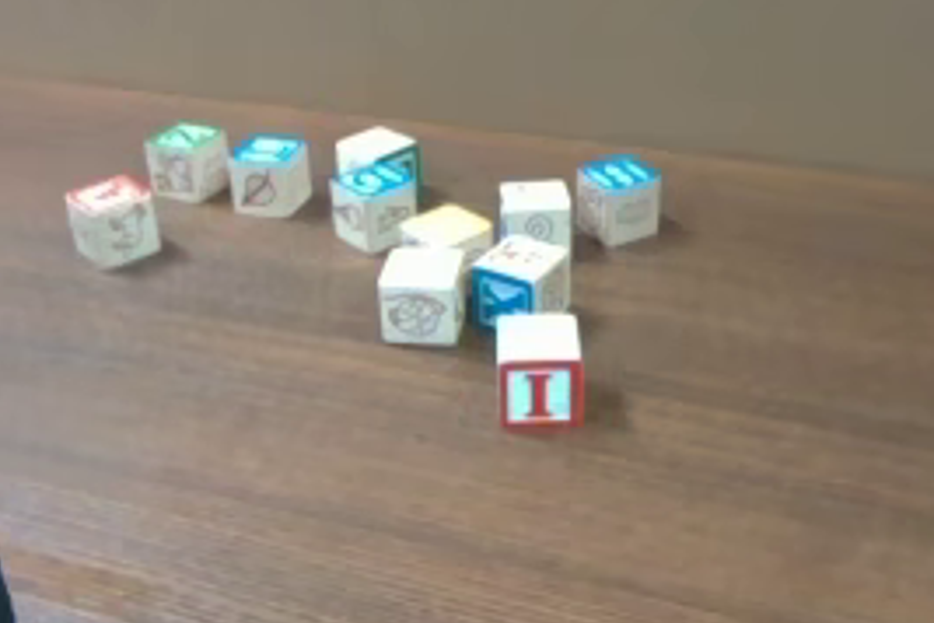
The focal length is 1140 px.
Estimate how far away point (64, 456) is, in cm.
39.8
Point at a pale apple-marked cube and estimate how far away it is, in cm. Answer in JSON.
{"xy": [106, 211], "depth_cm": 51.3}
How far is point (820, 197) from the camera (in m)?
0.584
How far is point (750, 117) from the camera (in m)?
0.625
